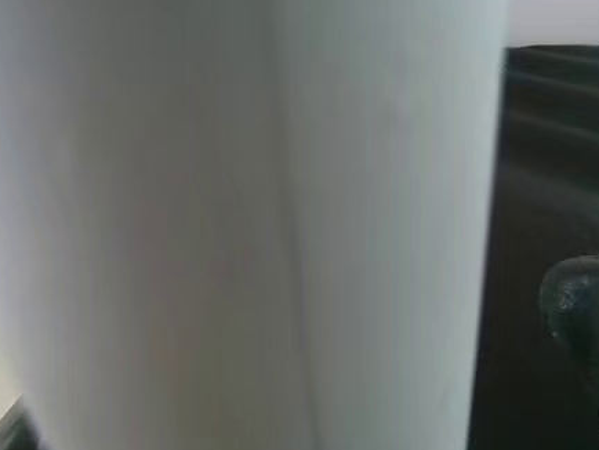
How far from the camera would you say pixel (319, 104) is? Reply in plain English.
Roughly 70 mm from the viewpoint.

please estimate depth for pixel (333, 3)
Reply in plain English.
77 mm or so.

what depth is pixel (315, 135) at
Reply in plain English.
68 mm.

Depth reading at pixel (291, 447)? Reply in plain English.
The depth is 65 mm.

At what distance from the camera does pixel (111, 200) appear? Reply in plain English.
Somewhere near 58 mm.

